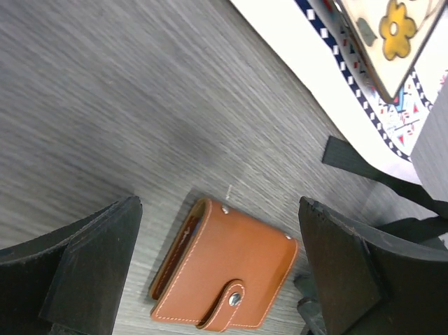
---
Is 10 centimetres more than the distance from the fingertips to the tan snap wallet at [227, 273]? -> Yes
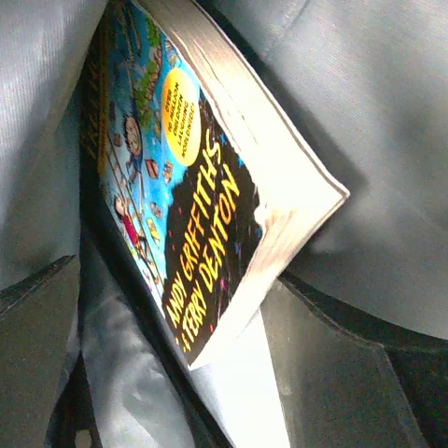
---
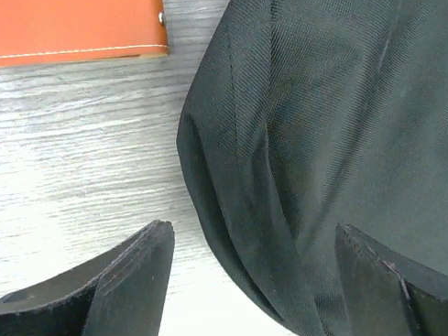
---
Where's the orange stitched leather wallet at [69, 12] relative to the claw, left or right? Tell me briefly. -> left
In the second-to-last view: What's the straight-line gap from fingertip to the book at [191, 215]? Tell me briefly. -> The book at [191, 215] is 2.8 centimetres away.
